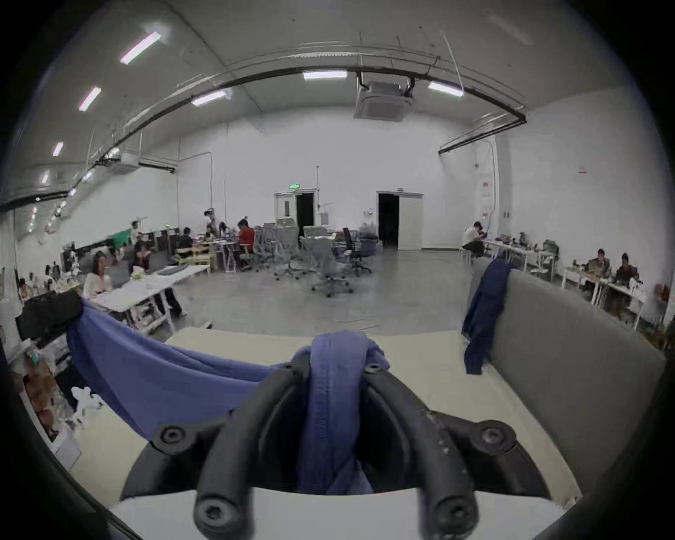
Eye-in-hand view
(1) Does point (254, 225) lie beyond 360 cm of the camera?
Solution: Yes.
